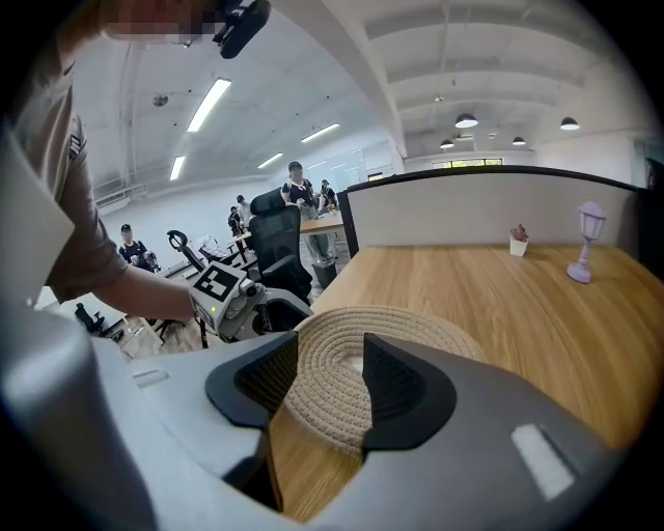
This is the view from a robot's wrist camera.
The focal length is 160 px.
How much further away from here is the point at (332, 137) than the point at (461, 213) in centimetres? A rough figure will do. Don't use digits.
four hundred three centimetres
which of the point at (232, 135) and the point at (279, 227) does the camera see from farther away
the point at (232, 135)
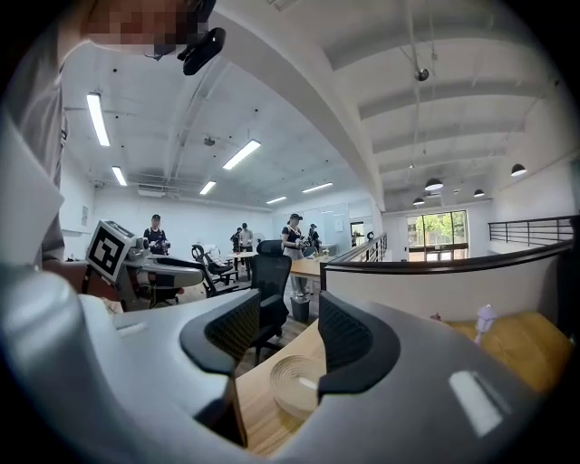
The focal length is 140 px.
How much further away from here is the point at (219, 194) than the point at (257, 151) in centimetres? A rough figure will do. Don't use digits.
one hundred ninety-one centimetres
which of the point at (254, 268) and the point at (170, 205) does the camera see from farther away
the point at (170, 205)
